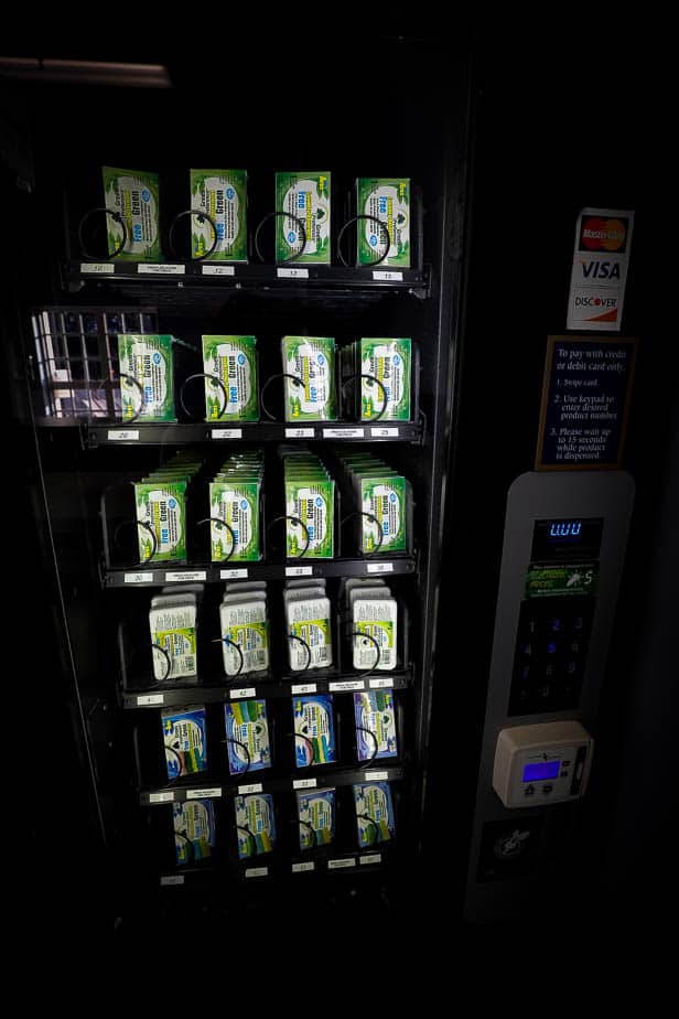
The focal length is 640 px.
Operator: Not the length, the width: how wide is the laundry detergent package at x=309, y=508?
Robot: 7.2 cm
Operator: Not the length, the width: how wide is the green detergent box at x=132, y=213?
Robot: 7.0 cm
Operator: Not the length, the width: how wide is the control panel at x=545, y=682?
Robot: 14.4 cm
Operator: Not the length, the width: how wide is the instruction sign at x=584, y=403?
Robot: 10.4 cm
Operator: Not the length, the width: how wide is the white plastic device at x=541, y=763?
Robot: 14.4 cm
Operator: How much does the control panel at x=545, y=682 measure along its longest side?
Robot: 59.7 cm
